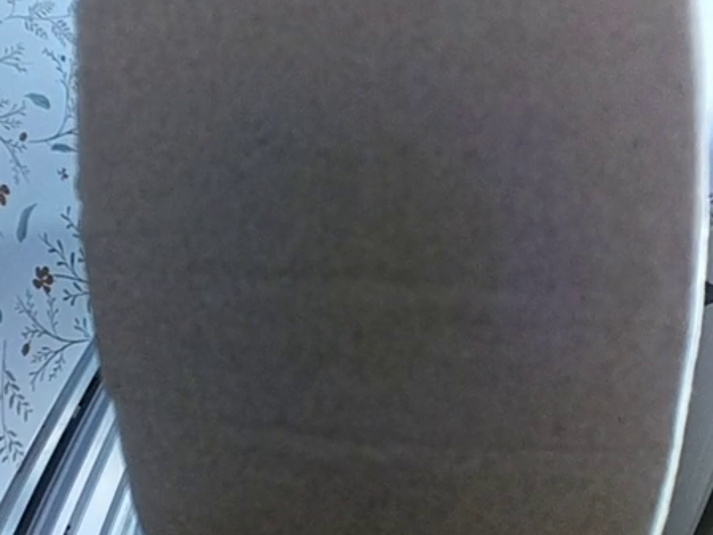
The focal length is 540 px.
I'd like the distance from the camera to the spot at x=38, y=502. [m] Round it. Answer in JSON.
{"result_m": 0.26}
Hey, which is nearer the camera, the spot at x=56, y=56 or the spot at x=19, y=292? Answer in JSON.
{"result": "spot at x=19, y=292"}
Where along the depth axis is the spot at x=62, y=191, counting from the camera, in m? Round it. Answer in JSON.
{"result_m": 0.34}
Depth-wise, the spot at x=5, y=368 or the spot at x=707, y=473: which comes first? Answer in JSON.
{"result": "spot at x=5, y=368"}
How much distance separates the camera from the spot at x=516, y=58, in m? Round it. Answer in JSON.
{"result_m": 0.04}
